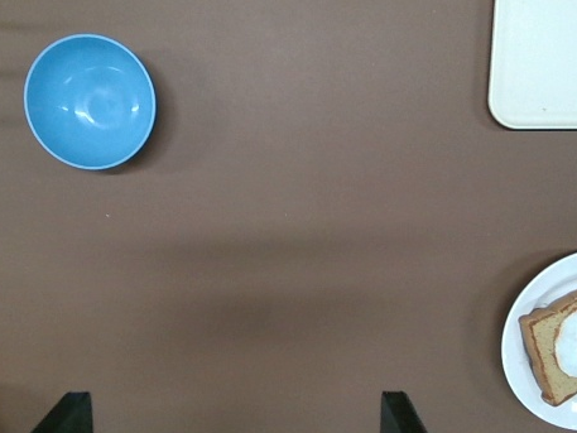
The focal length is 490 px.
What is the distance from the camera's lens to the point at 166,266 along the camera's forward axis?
573 millimetres

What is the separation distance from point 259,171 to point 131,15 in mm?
220

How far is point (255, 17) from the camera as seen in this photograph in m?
0.531

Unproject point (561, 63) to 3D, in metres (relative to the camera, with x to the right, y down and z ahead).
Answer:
(0.299, -0.168, 0.546)

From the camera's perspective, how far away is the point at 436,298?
0.588 m

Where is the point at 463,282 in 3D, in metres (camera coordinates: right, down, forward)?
(0.207, 0.078, 0.586)

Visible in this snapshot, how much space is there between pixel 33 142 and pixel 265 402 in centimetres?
41.5

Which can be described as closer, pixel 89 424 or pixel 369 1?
pixel 89 424

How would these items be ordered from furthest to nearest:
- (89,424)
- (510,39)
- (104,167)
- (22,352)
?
(22,352) → (510,39) → (104,167) → (89,424)

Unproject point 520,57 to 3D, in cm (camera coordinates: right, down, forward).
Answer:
(25.4, -17.5, 54.4)

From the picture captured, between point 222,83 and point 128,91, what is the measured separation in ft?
0.340

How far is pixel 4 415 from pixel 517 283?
0.653 meters

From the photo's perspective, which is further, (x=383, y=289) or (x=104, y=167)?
(x=383, y=289)

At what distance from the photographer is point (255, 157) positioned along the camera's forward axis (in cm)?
55.5

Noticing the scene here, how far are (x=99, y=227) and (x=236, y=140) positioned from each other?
0.191m

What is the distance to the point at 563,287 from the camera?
579 millimetres

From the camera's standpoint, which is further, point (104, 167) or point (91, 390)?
point (91, 390)

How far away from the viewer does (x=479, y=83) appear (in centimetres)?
54.9

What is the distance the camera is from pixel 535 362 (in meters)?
0.572

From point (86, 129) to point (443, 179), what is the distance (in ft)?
1.332

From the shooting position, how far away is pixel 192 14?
529mm

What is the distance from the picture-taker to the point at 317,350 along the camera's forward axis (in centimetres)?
59.4

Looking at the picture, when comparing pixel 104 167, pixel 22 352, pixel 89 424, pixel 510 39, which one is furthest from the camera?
pixel 22 352
